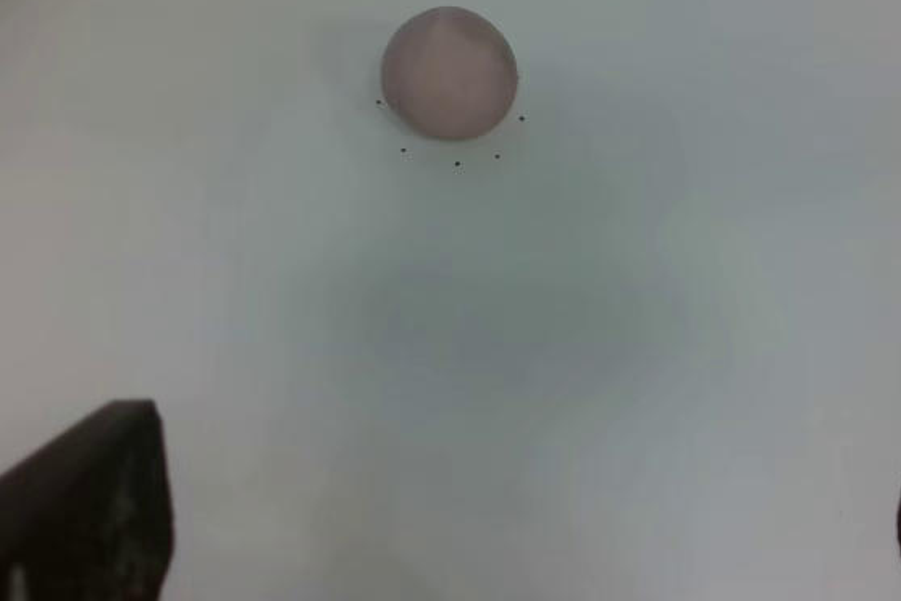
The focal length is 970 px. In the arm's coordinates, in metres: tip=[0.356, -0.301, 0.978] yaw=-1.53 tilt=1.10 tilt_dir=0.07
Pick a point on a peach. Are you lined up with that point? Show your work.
Peach: pixel (451, 71)
Spot straight below the gripper: below the picture
Gap right in the picture ≈ -0.038 m
Gap up in the picture ≈ 0.293 m
Picture right, in the arm's axes = (cos(yaw), sin(yaw)) = (cos(-1.53), sin(-1.53)) = (0.041, -0.999)
Picture up, in the arm's axes = (-sin(yaw), cos(yaw)) = (0.999, 0.041)
Move = gap right × picture right + gap up × picture up = -0.038 × (0.041, -0.999) + 0.293 × (0.999, 0.041) = (0.291, 0.050) m
Goal = tip + move = (0.356, -0.301) + (0.291, 0.050) = (0.647, -0.251) m
Distance to move = √(0.291² + 0.050²) = 0.295 m
Lined up (within 0.02 m)? 0.295 ≥ 0.02, so no
